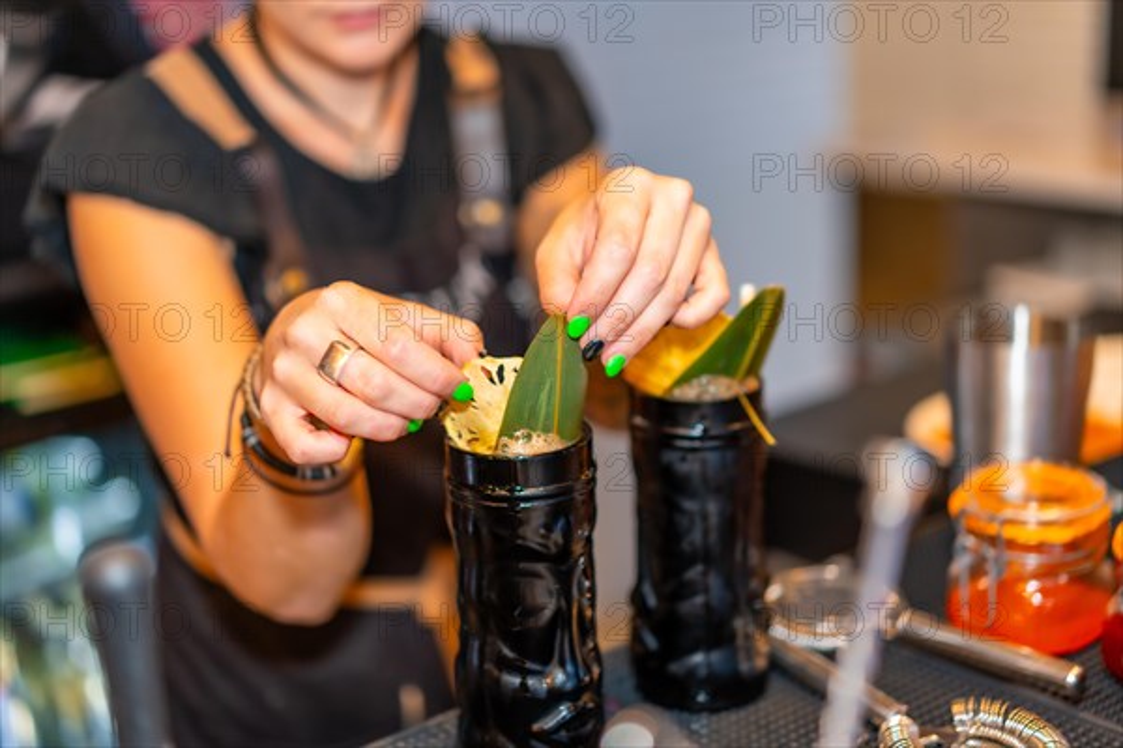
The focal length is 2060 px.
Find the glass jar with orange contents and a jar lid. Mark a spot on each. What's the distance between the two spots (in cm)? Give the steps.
Glass jar with orange contents: at (1030, 554), depth: about 105.9 cm
Jar lid: at (1032, 502), depth: about 109.4 cm
Difference in the image plane: about 2.6 cm
Depth difference = 109.4 - 105.9 = 3.5 cm
Straight-line distance = sqrt(difference in the image plane^2 + depth difference^2) = sqrt(2.6^2 + 3.5^2) = 4.4 cm
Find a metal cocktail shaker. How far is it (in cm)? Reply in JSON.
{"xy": [1017, 386], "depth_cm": 125.7}
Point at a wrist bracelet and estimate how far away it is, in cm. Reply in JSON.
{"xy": [276, 462], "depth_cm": 105.7}
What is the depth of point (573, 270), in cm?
100.4
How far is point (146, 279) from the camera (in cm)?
122.0
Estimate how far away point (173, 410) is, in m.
1.19
